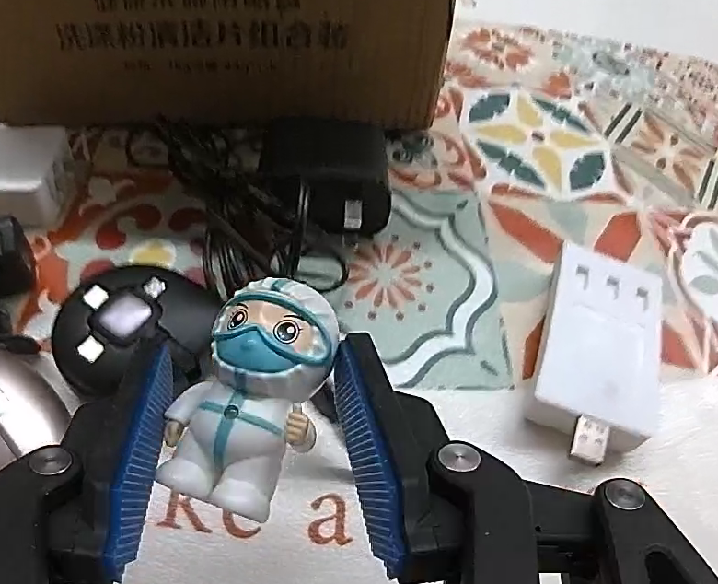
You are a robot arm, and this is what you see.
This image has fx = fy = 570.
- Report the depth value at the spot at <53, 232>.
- In camera coordinates, the spot at <53, 232> has a depth of 21.4 cm.
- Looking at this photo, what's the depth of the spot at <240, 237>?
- The z-distance from the camera to the spot at <240, 237> is 19.7 cm.
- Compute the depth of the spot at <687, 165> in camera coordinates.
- Along the camera's viewing axis, the spot at <687, 165> is 29.2 cm out.
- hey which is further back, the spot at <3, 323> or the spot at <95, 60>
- When the spot at <3, 323> and the spot at <95, 60> are compared by camera distance, the farther is the spot at <95, 60>.
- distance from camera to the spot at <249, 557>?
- Relative to the camera, the spot at <249, 557> sits at a depth of 15.2 cm.
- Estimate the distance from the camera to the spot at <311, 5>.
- The distance from the camera to the spot at <311, 5> is 21.4 cm.
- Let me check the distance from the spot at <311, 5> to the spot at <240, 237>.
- The vector from the spot at <311, 5> to the spot at <240, 237> has a length of 10.4 cm.
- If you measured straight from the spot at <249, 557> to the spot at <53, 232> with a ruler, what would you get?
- As the crow flies, the spot at <249, 557> to the spot at <53, 232> is 15.5 cm.
